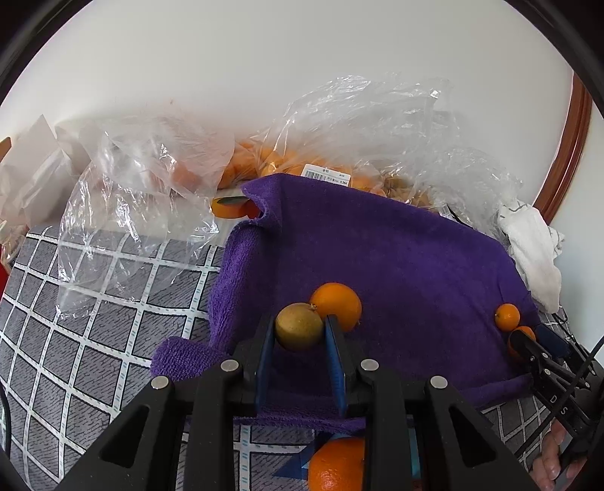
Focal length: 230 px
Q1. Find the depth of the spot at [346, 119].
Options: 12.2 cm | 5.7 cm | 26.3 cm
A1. 26.3 cm

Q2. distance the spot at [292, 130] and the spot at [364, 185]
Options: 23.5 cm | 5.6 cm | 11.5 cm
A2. 11.5 cm

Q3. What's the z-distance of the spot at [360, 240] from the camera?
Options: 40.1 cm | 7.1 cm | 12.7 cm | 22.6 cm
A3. 22.6 cm

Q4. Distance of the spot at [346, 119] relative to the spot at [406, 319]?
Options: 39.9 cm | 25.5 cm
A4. 25.5 cm

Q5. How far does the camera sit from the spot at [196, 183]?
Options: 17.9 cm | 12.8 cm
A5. 17.9 cm

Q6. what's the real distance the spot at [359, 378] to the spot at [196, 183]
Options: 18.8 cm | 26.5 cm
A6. 18.8 cm

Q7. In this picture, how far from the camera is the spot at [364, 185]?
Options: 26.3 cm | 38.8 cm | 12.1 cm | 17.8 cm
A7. 26.3 cm

